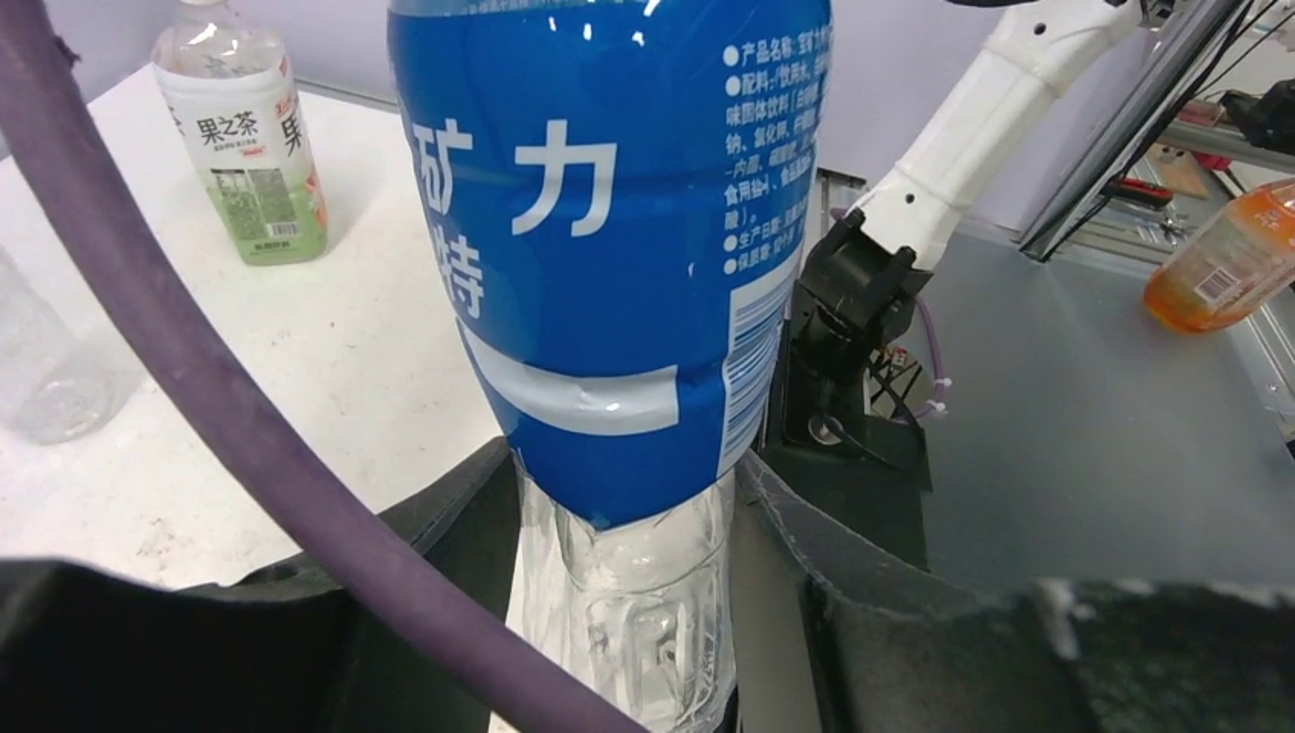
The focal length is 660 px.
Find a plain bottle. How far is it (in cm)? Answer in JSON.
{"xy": [1230, 268], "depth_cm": 64.6}
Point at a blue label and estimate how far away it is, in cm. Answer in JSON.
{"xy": [613, 118], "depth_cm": 7.0}
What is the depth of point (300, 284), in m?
0.564
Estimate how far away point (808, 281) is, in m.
0.504
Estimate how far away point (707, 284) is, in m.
0.085
